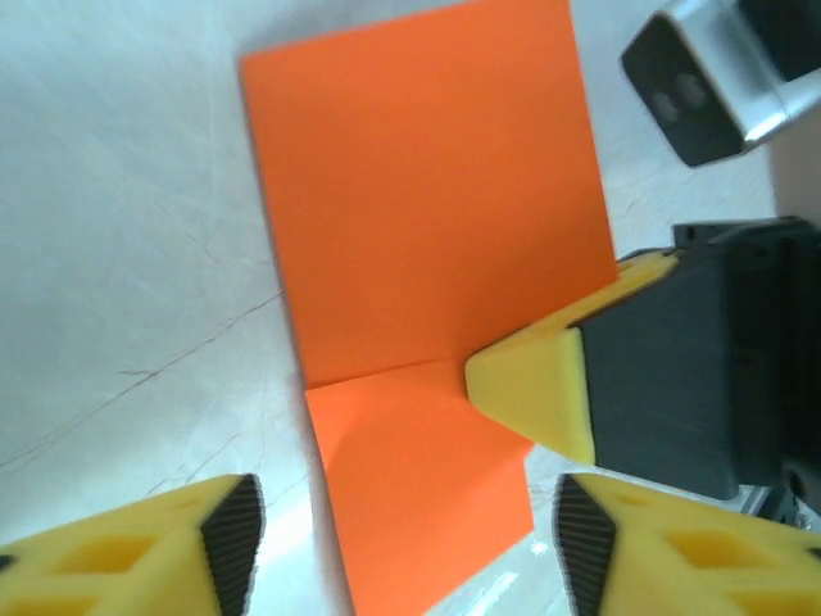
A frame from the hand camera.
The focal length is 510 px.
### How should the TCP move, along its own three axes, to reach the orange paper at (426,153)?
Right 0.6cm, up 4.9cm and forward 8.1cm.

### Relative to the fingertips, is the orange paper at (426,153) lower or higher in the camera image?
Higher.

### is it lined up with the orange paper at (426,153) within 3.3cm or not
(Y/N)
N.

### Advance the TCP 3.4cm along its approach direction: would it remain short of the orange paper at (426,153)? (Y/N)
Y.

